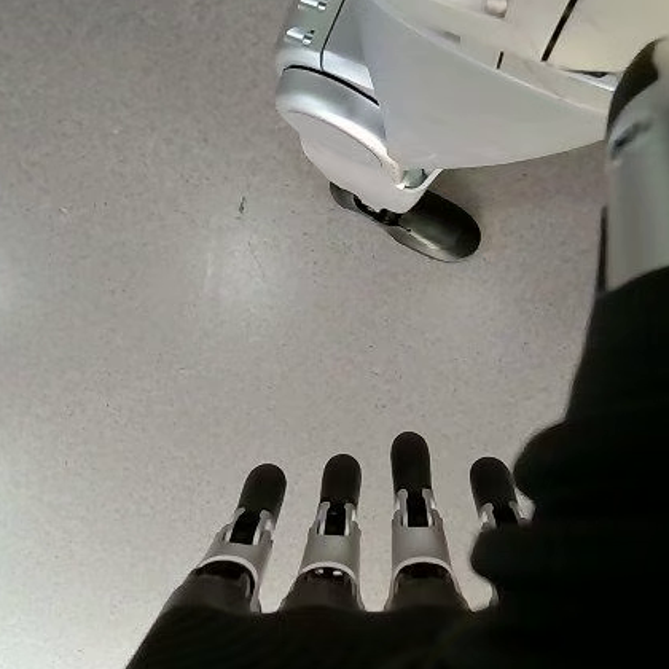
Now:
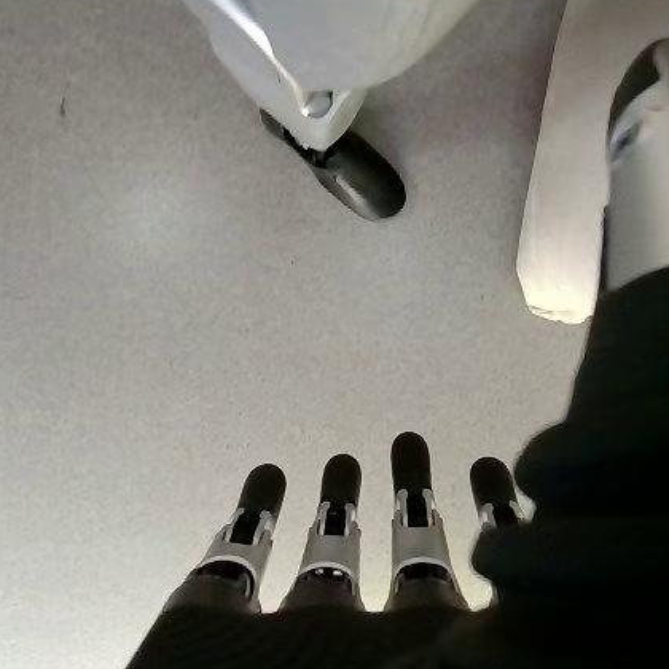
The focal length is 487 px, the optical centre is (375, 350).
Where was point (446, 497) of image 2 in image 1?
hidden
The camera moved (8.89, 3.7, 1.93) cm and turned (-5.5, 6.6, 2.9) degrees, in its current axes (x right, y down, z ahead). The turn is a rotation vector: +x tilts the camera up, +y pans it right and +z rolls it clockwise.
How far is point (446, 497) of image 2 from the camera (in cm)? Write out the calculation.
In image 1: hidden, so can't triangulate
Depth by eye: about 64.0 cm
